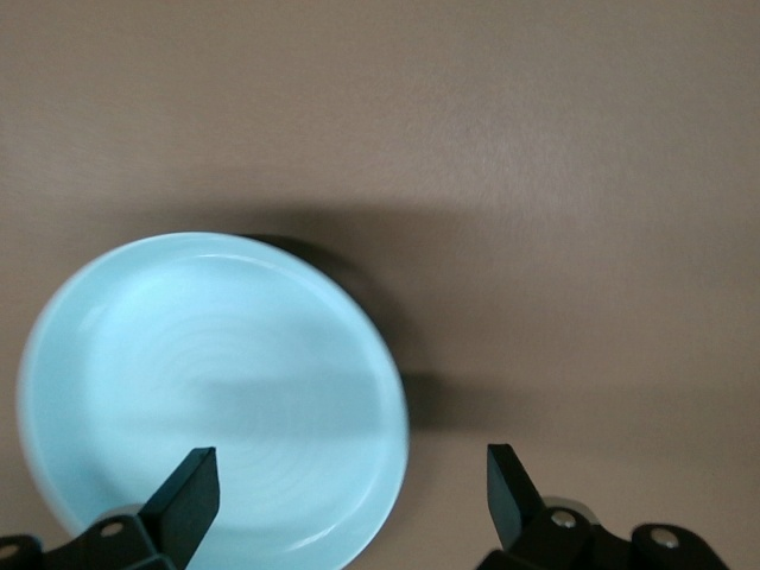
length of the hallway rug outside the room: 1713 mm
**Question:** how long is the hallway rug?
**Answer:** the hallway rug is 1713 mm long.

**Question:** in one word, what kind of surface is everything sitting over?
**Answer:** tabletop

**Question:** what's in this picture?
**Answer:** a round pale-blue dish sits on a plain brownish surface, with two black gripper fingers poking in at the bottom.

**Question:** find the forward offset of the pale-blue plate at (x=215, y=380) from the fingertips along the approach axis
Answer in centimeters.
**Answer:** about 6.4 cm

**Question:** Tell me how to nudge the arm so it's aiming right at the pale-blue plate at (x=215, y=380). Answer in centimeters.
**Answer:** left by 7.1 cm, up by 0.6 cm

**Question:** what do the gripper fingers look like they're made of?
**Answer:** they look like black plastic or metal with screws in them.

